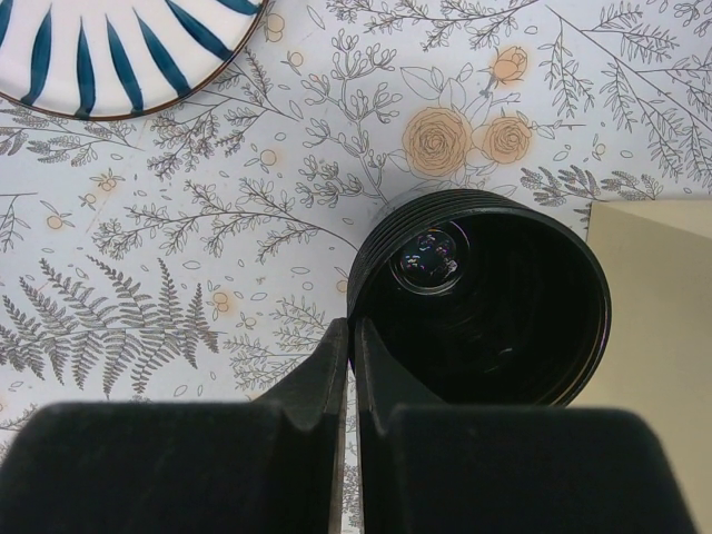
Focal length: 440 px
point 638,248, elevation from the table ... 0.050 m
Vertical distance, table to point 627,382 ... 0.058 m
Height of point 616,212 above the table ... 0.023 m
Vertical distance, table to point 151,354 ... 0.000 m
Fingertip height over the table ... 0.125 m
